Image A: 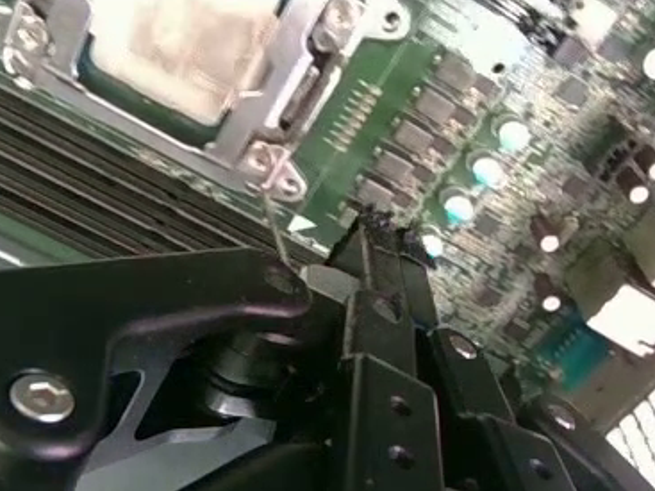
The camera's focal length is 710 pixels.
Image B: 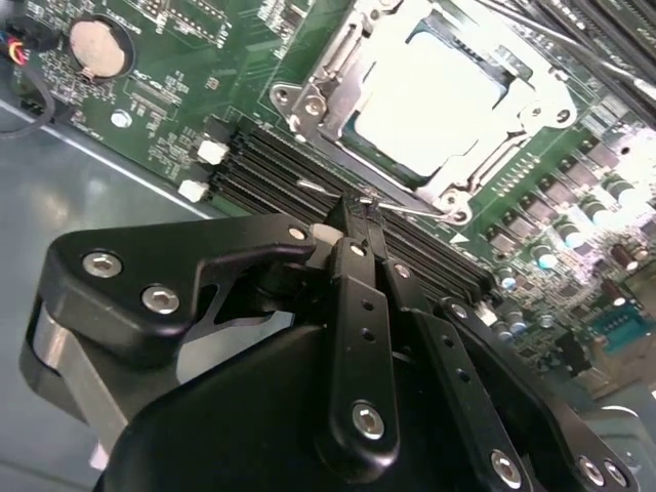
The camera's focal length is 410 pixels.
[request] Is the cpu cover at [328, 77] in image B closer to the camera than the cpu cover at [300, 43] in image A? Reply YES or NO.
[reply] YES
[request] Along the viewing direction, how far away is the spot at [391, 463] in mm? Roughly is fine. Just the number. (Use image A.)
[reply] 79
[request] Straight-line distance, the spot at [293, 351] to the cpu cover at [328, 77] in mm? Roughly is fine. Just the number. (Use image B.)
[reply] 108
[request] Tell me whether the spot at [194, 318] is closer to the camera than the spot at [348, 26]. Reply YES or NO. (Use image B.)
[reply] YES
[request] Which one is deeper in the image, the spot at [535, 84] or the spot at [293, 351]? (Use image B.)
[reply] spot at [535, 84]
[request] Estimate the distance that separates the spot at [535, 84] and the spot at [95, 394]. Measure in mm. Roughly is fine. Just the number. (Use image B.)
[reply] 163
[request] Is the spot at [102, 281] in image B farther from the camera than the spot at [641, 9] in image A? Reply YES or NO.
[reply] NO
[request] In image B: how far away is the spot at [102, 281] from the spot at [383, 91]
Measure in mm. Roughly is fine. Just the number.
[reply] 118
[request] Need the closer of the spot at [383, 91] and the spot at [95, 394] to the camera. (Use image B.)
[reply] spot at [95, 394]
